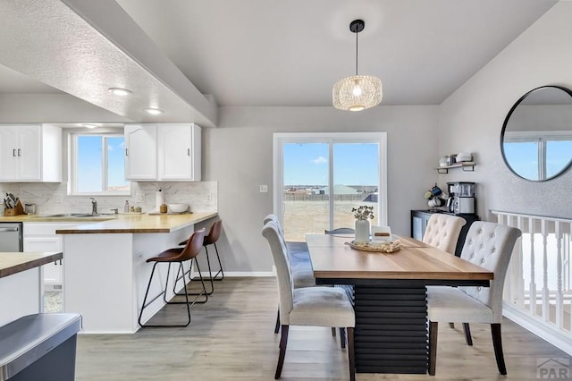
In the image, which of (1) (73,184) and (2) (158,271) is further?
(1) (73,184)

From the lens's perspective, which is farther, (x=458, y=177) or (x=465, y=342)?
(x=458, y=177)

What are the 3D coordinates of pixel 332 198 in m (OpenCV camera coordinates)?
(0.68, 0.11, 4.06)

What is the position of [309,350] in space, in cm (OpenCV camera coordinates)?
(18, 122, 214)

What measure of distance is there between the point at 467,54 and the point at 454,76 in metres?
0.40

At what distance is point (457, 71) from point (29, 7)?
3.74 meters

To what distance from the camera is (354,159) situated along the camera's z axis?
4.04 meters

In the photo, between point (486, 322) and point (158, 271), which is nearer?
point (486, 322)

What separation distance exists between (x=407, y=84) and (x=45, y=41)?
351cm

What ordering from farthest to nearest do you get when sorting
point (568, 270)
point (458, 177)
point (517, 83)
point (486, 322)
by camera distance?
point (458, 177) > point (517, 83) > point (568, 270) > point (486, 322)

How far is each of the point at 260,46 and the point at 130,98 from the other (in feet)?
4.51

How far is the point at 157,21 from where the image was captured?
2506mm

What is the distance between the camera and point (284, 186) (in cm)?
405

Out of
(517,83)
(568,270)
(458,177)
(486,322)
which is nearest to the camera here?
(486,322)

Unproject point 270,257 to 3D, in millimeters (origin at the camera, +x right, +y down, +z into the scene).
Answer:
(-225, 957, 4012)

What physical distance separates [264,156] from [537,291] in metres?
3.31

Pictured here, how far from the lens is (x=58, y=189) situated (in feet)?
13.0

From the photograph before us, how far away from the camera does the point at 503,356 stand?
6.50ft

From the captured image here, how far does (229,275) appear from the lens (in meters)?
3.99

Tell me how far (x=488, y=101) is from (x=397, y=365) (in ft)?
9.16

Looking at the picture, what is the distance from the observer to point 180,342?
2.25 meters

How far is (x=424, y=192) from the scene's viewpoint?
3.96 m

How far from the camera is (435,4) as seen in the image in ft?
7.84
